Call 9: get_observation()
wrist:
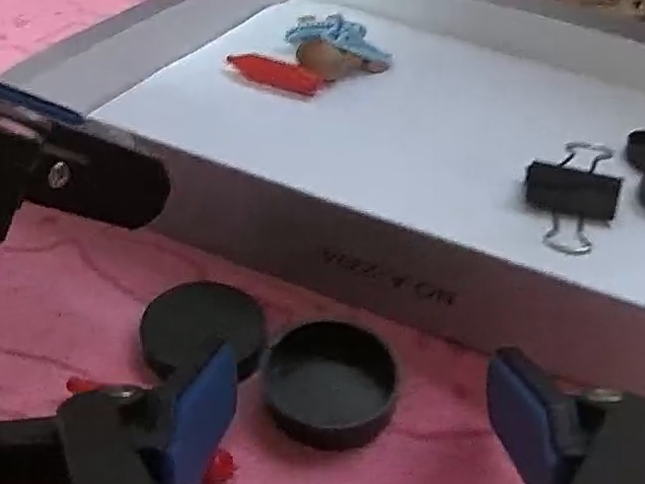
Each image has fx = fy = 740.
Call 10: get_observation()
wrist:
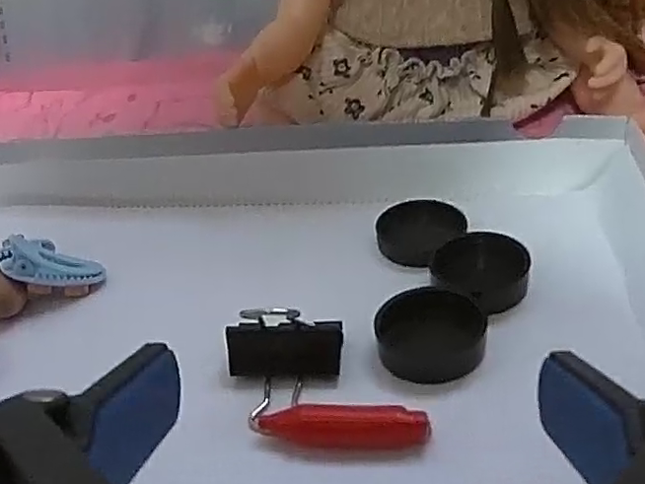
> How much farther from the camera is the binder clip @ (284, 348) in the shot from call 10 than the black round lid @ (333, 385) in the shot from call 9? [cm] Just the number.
4.7
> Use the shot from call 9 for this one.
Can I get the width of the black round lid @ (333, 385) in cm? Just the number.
3.1
